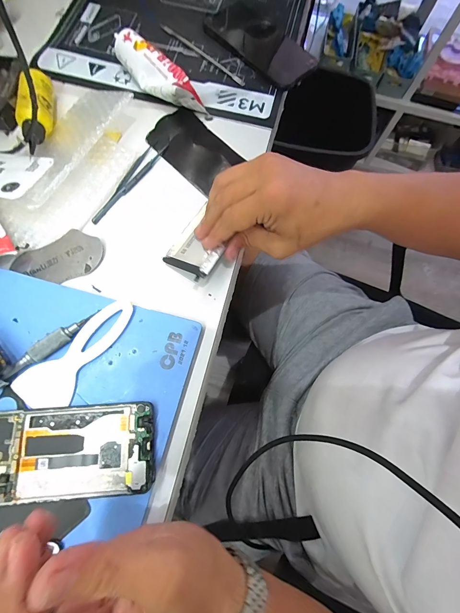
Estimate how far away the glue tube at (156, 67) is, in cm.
38.1
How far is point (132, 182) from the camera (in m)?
0.345
